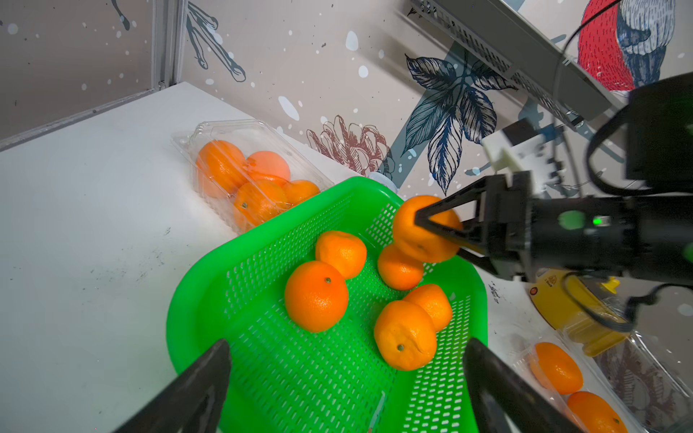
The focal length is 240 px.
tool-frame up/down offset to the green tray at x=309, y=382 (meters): 0.18 down
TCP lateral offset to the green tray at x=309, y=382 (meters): 0.04 to the left
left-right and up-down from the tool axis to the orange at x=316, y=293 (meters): 0.03 to the left; 0.11 down
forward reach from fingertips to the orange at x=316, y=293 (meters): 0.14
